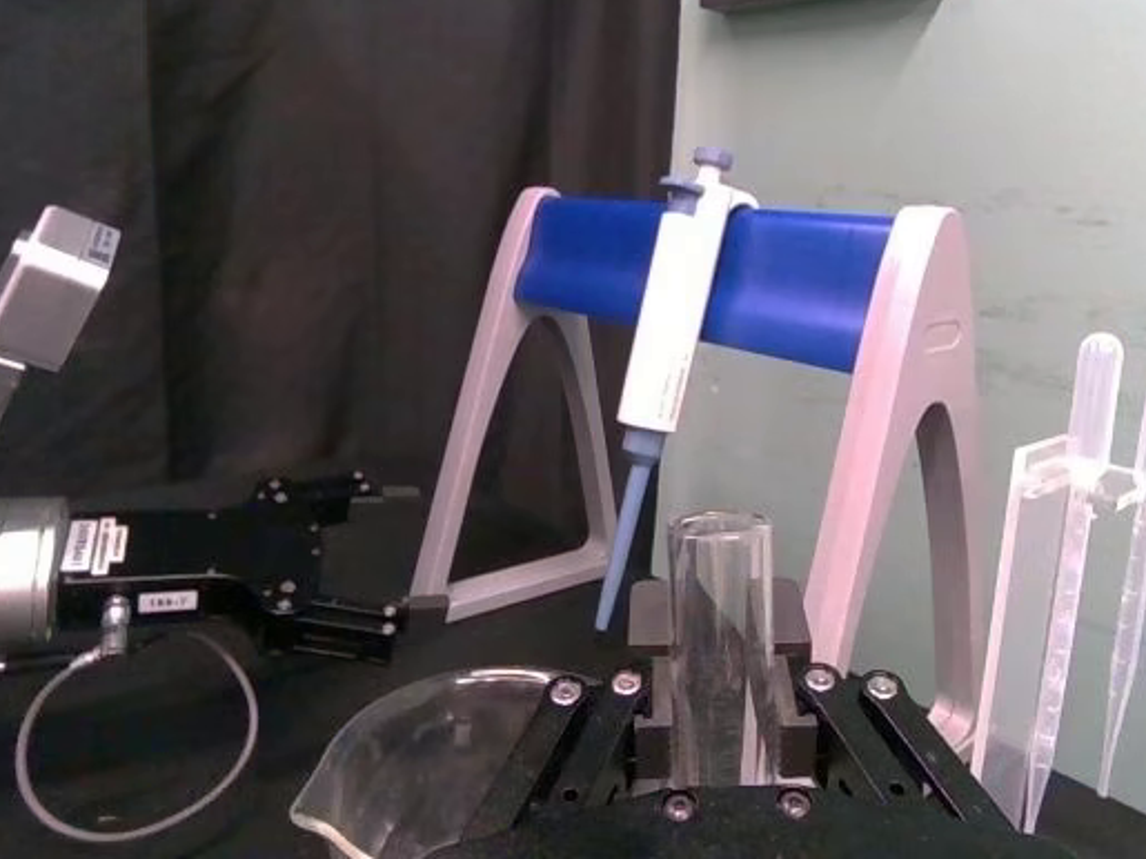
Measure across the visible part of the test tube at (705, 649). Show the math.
Physical size ≈ 1.6 cm
Edge pixels: (669, 650), (769, 649)
Apparent size = sqrt((769 - 669)^2 + (650 - 649)^2) = 100 px
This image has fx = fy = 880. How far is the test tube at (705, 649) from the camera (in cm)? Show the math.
Depth = focal length * physical size / apparent size = 880 * 1.6 / 100 = 14.1 cm
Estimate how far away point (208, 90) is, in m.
0.729
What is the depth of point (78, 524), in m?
0.355
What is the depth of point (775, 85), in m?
0.886
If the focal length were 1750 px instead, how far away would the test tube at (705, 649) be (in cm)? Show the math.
Depth = focal length * physical size / apparent size = 1750 * 1.6 / 100 = 28.0 cm
